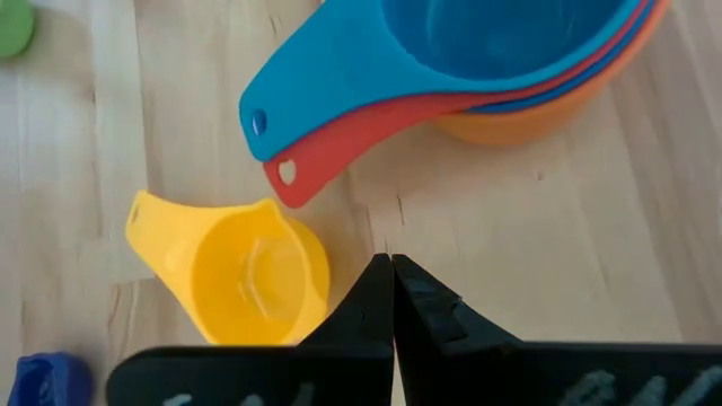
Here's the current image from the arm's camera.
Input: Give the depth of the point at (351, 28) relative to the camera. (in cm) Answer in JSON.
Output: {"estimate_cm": 10.9}
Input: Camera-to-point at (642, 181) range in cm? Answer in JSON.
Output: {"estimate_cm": 13.7}
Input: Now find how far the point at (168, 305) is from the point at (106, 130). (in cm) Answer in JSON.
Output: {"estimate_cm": 13.3}
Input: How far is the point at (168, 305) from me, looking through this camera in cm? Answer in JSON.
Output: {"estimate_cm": 21.7}
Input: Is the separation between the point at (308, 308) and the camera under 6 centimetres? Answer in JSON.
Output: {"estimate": false}
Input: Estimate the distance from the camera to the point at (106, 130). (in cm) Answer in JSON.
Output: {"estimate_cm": 25.3}
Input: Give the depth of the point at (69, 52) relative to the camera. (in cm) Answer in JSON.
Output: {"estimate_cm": 27.8}
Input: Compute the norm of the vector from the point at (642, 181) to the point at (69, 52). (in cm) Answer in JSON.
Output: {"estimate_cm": 37.3}
